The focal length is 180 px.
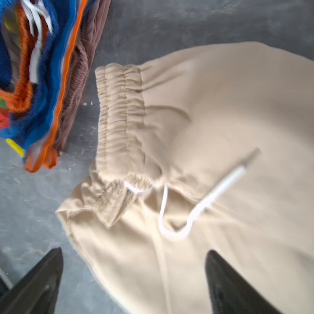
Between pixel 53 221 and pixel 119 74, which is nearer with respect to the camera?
pixel 119 74

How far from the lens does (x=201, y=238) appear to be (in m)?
0.227

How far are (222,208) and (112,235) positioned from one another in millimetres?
159

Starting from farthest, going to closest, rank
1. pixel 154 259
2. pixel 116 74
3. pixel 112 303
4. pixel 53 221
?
pixel 53 221
pixel 112 303
pixel 154 259
pixel 116 74

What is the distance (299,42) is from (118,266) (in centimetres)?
32.0

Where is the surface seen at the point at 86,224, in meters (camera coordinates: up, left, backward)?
(-0.095, 0.107, -0.255)

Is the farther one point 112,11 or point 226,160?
point 112,11

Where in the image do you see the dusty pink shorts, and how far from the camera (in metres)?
[78,89], 0.271 metres

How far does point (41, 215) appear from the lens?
1.091 feet

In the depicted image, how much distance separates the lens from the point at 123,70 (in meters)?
0.173

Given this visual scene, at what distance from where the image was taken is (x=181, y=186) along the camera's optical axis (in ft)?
0.631

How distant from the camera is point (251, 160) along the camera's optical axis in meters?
0.184

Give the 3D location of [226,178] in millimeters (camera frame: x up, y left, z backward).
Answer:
(-20, -67, -184)

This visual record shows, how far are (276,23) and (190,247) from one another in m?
0.250

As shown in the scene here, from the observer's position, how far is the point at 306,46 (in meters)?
0.188

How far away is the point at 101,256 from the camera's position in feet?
0.824

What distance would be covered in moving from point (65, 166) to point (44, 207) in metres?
0.101

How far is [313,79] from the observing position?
0.614 ft
